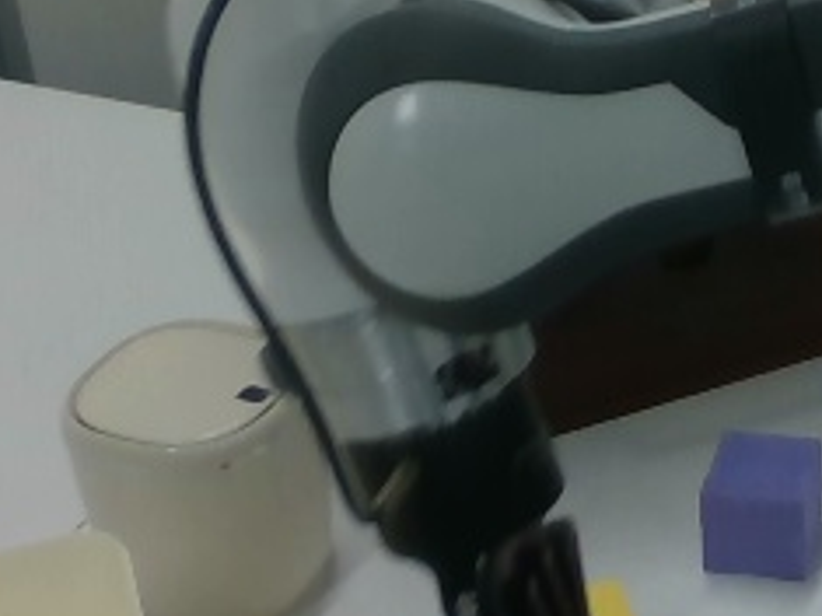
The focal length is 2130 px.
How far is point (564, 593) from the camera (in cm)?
82.4
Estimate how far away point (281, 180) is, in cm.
72.2
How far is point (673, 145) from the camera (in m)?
0.600
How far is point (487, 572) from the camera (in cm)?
77.6
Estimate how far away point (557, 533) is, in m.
0.859
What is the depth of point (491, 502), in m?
0.766
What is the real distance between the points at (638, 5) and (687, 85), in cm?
9.8
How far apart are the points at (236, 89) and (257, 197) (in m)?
0.039
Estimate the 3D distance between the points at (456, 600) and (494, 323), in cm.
16.9
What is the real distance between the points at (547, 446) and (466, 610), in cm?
6.7
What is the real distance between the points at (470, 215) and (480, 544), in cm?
19.2
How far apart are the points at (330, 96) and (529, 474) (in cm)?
20.0
